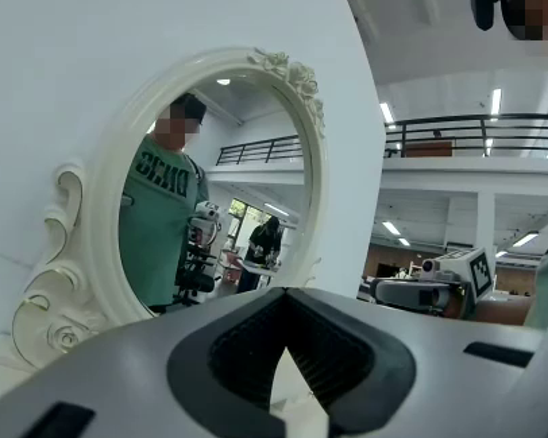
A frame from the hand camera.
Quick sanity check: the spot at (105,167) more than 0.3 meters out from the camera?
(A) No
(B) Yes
A
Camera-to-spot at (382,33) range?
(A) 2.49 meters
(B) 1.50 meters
A
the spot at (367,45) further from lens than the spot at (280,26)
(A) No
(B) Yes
B
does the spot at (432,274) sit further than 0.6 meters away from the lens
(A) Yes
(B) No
B
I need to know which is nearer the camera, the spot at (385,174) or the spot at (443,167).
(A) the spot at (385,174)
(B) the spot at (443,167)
B
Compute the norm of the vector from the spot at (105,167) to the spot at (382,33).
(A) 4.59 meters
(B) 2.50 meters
A
